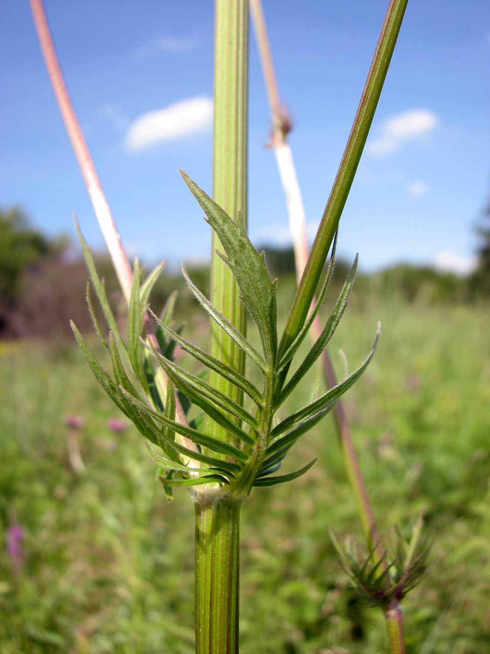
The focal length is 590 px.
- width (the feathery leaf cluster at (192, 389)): 6.2 centimeters
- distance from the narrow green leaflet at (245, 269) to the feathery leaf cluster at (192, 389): 3.1 centimeters
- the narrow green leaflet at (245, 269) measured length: 4.3 centimeters
